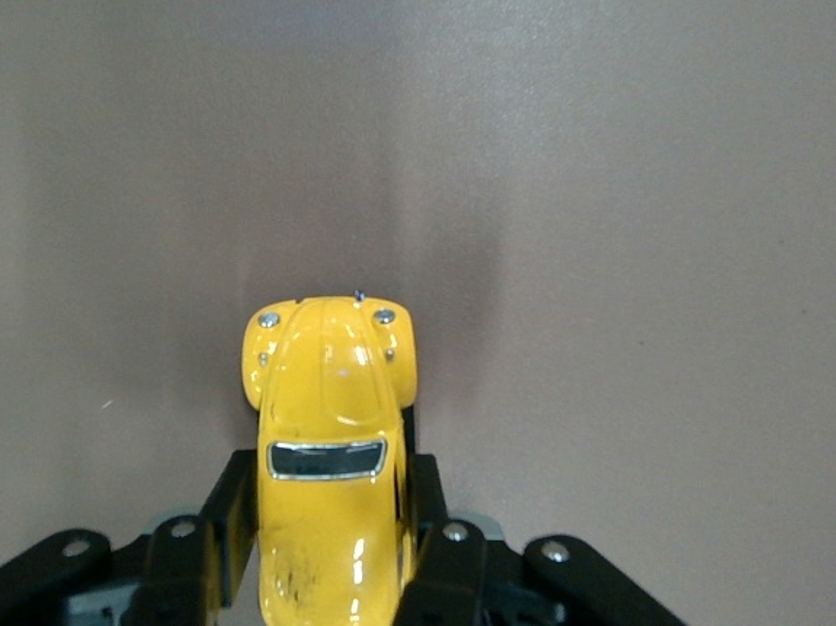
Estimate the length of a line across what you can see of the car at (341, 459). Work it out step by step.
Actual span ~ 3.6 cm
Opposite edges: (258, 465), (406, 456)
Span in pixels = sqrt((406 - 258)**2 + (465 - 456)**2) = 148 px
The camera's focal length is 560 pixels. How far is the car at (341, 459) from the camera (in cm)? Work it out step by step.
Distance = focal length * actual span / span in pixels = 560 * 3.6 / 148 = 13.6 cm
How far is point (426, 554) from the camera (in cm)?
10.9
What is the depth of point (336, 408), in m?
0.13
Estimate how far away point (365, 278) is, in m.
0.16
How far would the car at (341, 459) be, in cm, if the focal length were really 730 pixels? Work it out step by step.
Distance = focal length * actual span / span in pixels = 730 * 3.6 / 148 = 17.8 cm
